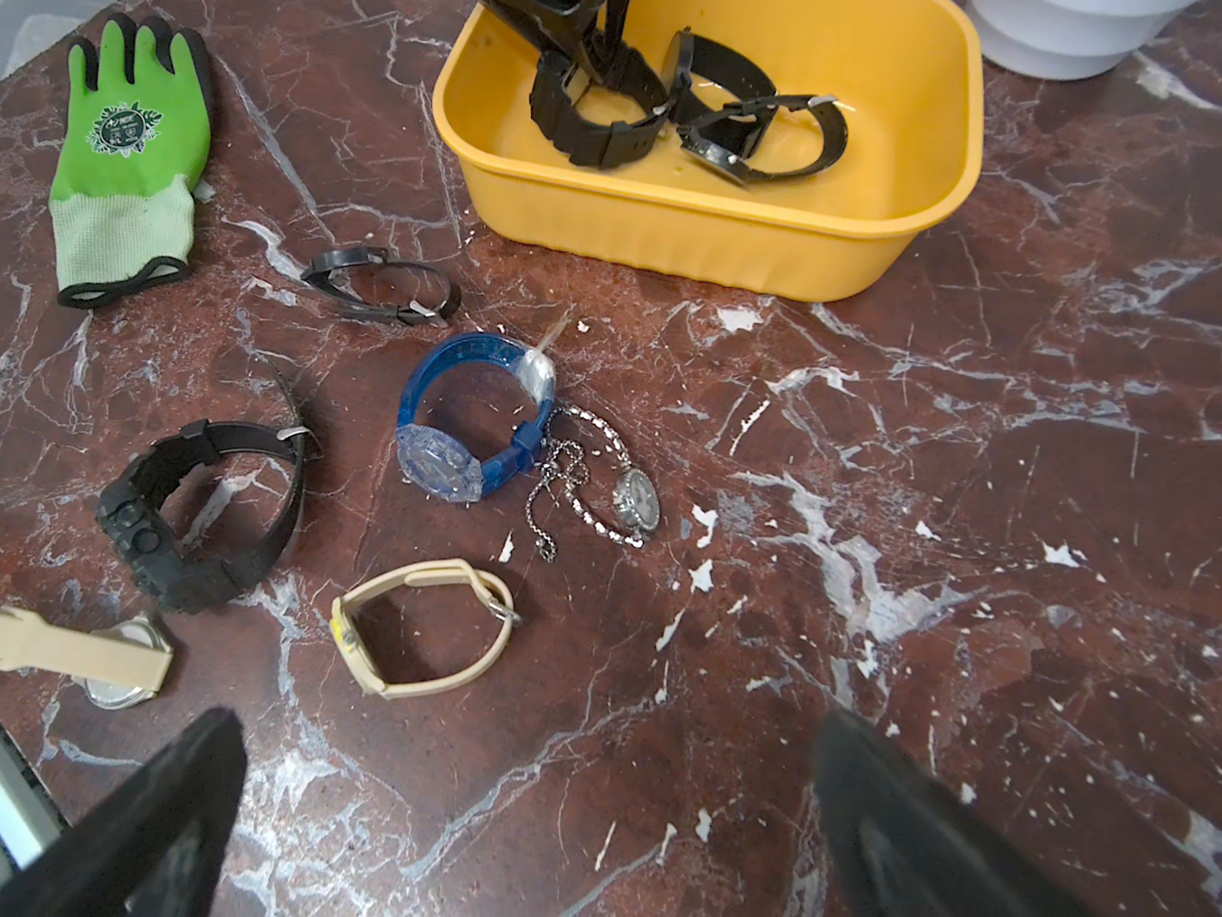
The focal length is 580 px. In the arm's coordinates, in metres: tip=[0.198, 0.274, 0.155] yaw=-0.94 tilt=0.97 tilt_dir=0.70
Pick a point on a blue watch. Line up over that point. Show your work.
Blue watch: pixel (442, 467)
Going straight down, the gripper lands at: (566, 744)
Error right in the picture ≈ -0.047 m
Error up in the picture ≈ 0.093 m
Picture right, in the arm's axes = (cos(yaw), sin(yaw)) = (cos(-0.94), sin(-0.94)) = (0.590, -0.808)
Picture up, in the arm's axes = (-sin(yaw), cos(yaw)) = (0.808, 0.590)
Move = error right × picture right + error up × picture up = -0.047 × (0.590, -0.808) + 0.093 × (0.808, 0.590) = (0.047, 0.093) m
Target = tip + move = (0.198, 0.274) + (0.047, 0.093) = (0.245, 0.367) m
Distance to move = √(0.047² + 0.093²) = 0.104 m
Lined up to begin with (within 0.02 m)? 0.104 ≥ 0.02, so no
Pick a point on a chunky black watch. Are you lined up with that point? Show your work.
Chunky black watch: pixel (191, 585)
Going straight down, the gripper lands at: (566, 744)
Error right in the picture ≈ -0.143 m
Error up in the picture ≈ 0.049 m
Picture right, in the arm's axes = (cos(yaw), sin(yaw)) = (cos(-0.94), sin(-0.94)) = (0.590, -0.808)
Picture up, in the arm's axes = (-sin(yaw), cos(yaw)) = (0.808, 0.590)
Move = error right × picture right + error up × picture up = -0.143 × (0.590, -0.808) + 0.049 × (0.808, 0.590) = (-0.045, 0.144) m
Target = tip + move = (0.198, 0.274) + (-0.045, 0.144) = (0.153, 0.418) m
Distance to move = √((-0.045)² + 0.144²) = 0.151 m
Lined up (within 0.02 m)? 0.151 ≥ 0.02, so no
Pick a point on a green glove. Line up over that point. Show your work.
Green glove: pixel (138, 102)
Going straight down, the gripper lands at: (566, 744)
Error right in the picture ≈ -0.270 m
Error up in the picture ≈ 0.343 m
Picture right, in the arm's axes = (cos(yaw), sin(yaw)) = (cos(-0.94), sin(-0.94)) = (0.590, -0.808)
Picture up, in the arm's axes = (-sin(yaw), cos(yaw)) = (0.808, 0.590)
Move = error right × picture right + error up × picture up = -0.270 × (0.590, -0.808) + 0.343 × (0.808, 0.590) = (0.118, 0.421) m
Target = tip + move = (0.198, 0.274) + (0.118, 0.421) = (0.316, 0.695) m
Distance to move = √(0.118² + 0.421²) = 0.437 m
Lined up to begin with (within 0.02 m)? 0.437 ≥ 0.02, so no
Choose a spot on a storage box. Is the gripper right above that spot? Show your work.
Storage box: pixel (866, 38)
Going straight down, the gripper lands at: (566, 744)
Error right in the picture ≈ 0.172 m
Error up in the picture ≈ 0.312 m
Picture right, in the arm's axes = (cos(yaw), sin(yaw)) = (cos(-0.94), sin(-0.94)) = (0.590, -0.808)
Picture up, in the arm's axes = (-sin(yaw), cos(yaw)) = (0.808, 0.590)
Move = error right × picture right + error up × picture up = 0.172 × (0.590, -0.808) + 0.312 × (0.808, 0.590) = (0.354, 0.045) m
Target = tip + move = (0.198, 0.274) + (0.354, 0.045) = (0.552, 0.319) m
Distance to move = √(0.354² + 0.045²) = 0.357 m
Lined up (within 0.02 m)? 0.357 ≥ 0.02, so no
